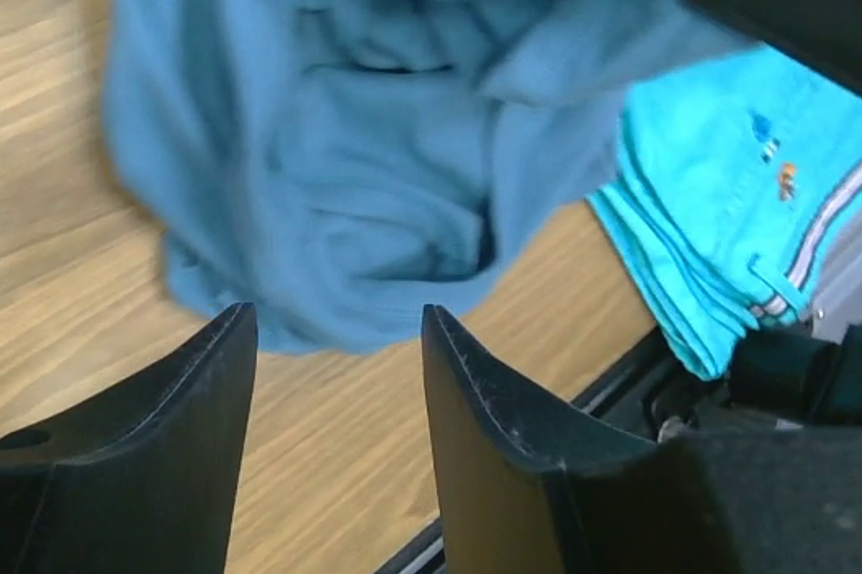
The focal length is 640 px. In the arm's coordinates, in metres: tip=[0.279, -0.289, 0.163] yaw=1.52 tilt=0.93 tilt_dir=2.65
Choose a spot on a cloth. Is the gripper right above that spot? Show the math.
Cloth: pixel (748, 156)
Going straight down, the gripper lands at: (193, 267)
Offset right in the image ≈ 0.376 m
Offset up in the image ≈ 0.056 m
Image right, in the arm's axes = (cos(yaw), sin(yaw)) = (cos(1.52), sin(1.52)) = (0.051, 0.999)
Image up, in the arm's axes = (-sin(yaw), cos(yaw)) = (-0.999, 0.051)
Move = offset right × image right + offset up × image up = 0.376 × (0.051, 0.999) + 0.056 × (-0.999, 0.051) = (-0.037, 0.378) m
Goal = tip + move = (0.279, -0.289) + (-0.037, 0.378) = (0.242, 0.089) m
Length of the move = √((-0.037)² + 0.378²) = 0.380 m
Lined up (within 0.02 m)? 0.380 ≥ 0.02, so no
